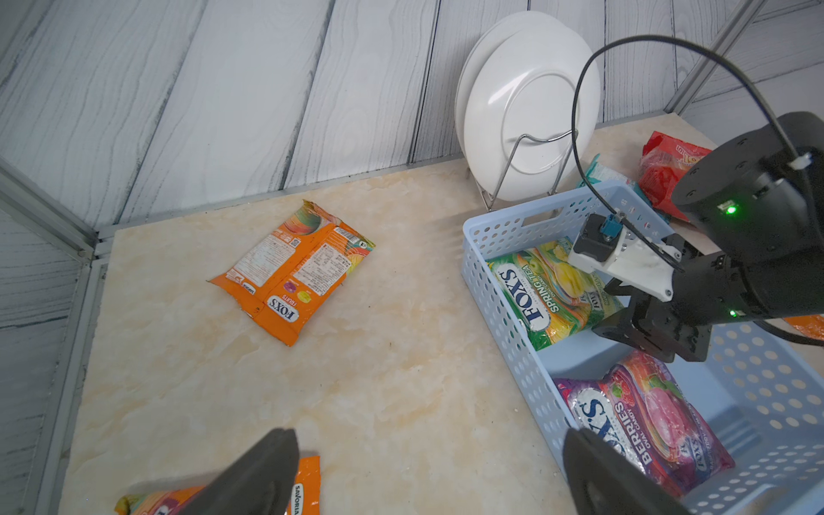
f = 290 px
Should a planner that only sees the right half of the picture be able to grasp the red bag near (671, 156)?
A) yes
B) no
A) yes
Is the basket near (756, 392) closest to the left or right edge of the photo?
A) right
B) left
A) right
